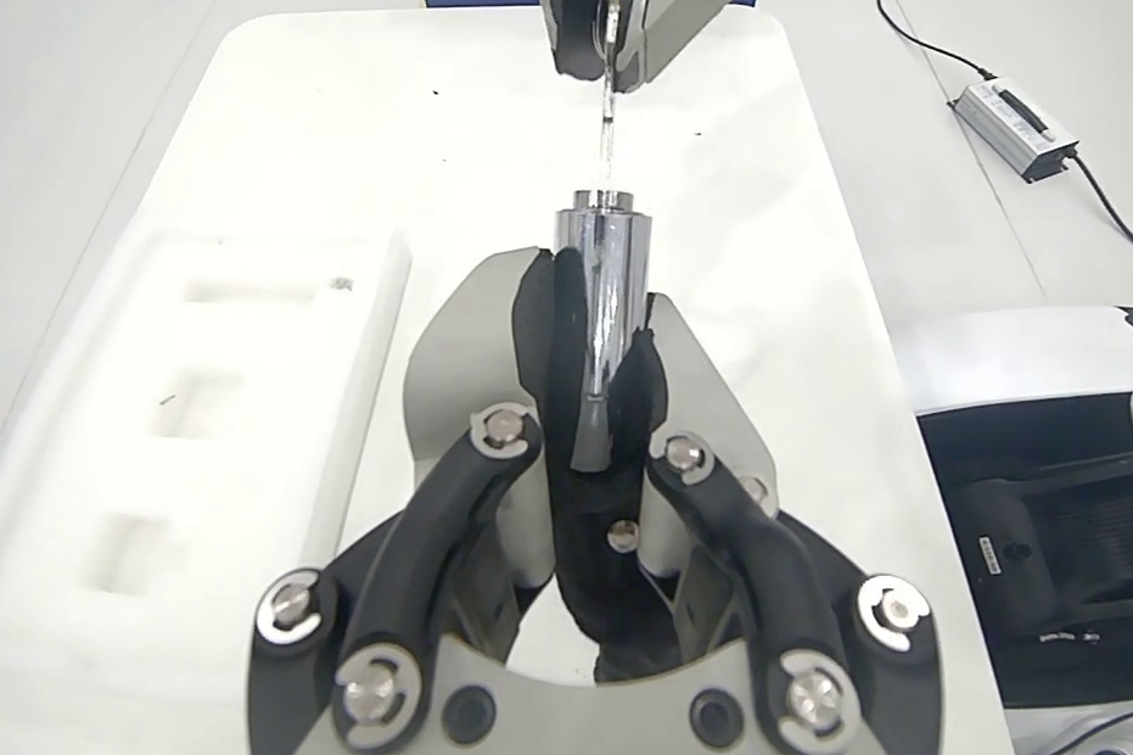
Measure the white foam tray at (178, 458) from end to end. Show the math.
True span ≈ 28.5 cm
Edge pixels: (107, 686), (226, 237)
Apparent span = sqrt((226 - 107)^2 + (686 - 237)^2) = 465 px
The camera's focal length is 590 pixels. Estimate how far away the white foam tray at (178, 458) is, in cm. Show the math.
Depth = focal length * true span / apparent span = 590 * 28.5 / 465 = 36.2 cm
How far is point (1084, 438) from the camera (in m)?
0.68
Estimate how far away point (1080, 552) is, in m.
0.63
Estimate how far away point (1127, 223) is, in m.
1.28
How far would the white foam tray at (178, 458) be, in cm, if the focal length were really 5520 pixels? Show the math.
Depth = focal length * true span / apparent span = 5520 * 28.5 / 465 = 338.3 cm
